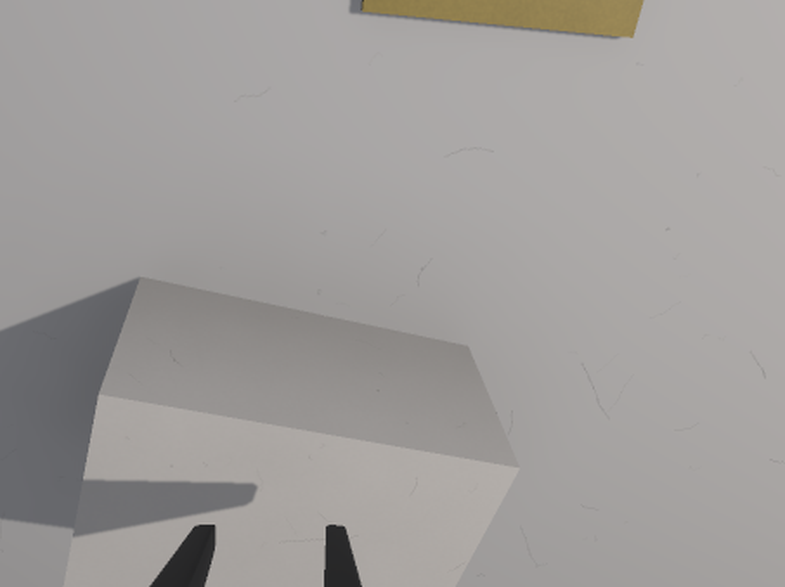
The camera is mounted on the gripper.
**Question:** Want to know: pixel (742, 433) or the block located at (285, 447), nearer the gripper tips? Format: JSON
**Answer:** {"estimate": "block located at (285, 447)"}

**Question:** Determine how far the end effector tips are from pixel (175, 101). In m, please. Format: JSON
**Answer:** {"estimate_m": 0.079}

